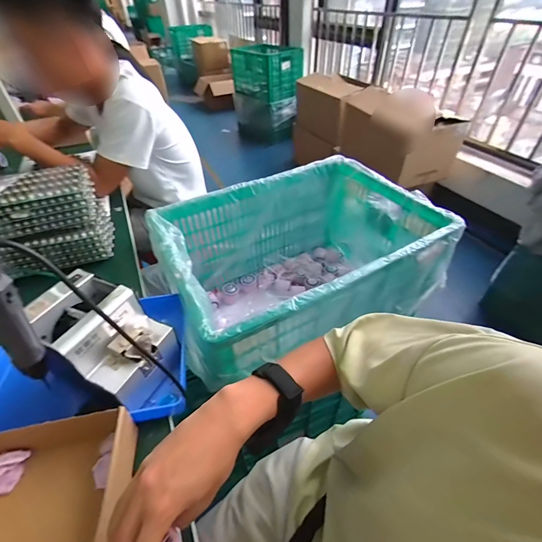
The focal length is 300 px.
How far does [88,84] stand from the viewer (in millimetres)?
827

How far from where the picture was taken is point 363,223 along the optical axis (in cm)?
98.4

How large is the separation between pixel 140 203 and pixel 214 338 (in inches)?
37.95

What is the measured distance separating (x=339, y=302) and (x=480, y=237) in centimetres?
180.4

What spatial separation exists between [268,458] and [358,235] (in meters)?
0.748

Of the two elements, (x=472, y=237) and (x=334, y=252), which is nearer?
(x=334, y=252)

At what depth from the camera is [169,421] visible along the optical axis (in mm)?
454

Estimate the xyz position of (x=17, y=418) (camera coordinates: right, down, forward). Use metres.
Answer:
(-0.398, 0.232, 0.466)

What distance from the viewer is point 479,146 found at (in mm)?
1838

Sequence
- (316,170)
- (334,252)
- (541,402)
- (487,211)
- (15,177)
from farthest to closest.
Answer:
(487,211) > (334,252) > (316,170) > (15,177) > (541,402)

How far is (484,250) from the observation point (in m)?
1.903

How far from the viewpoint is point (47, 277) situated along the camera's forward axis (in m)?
0.695

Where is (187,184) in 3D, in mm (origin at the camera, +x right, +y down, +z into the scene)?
(-313, -325, 1112)

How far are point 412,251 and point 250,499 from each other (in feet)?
1.796

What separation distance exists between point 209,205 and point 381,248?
556 millimetres

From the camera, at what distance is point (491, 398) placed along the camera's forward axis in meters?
0.178

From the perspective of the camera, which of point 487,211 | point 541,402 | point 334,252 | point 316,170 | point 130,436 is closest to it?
point 541,402

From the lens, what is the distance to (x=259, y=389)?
0.317m

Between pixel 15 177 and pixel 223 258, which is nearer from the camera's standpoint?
pixel 15 177

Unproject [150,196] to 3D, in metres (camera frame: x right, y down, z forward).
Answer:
(-0.453, -0.280, 1.117)

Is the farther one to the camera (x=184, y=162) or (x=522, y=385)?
(x=184, y=162)

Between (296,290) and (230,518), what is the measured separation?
0.671 meters

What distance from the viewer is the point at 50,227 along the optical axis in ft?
2.141
